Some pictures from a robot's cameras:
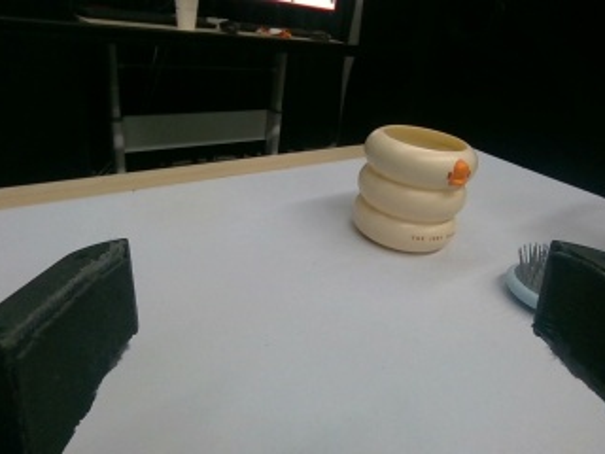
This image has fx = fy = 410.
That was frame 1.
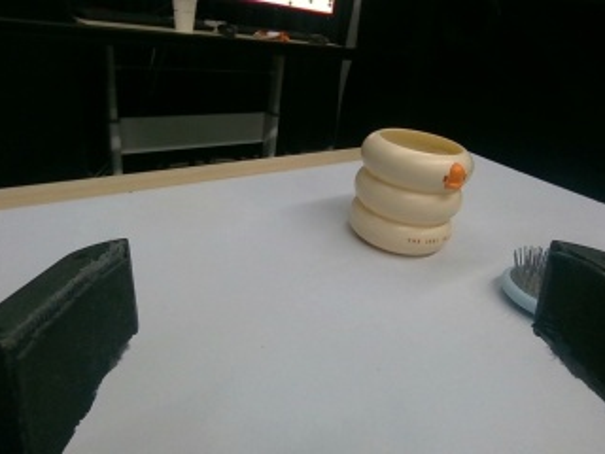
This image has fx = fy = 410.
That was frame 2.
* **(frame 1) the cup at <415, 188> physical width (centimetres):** 9.8
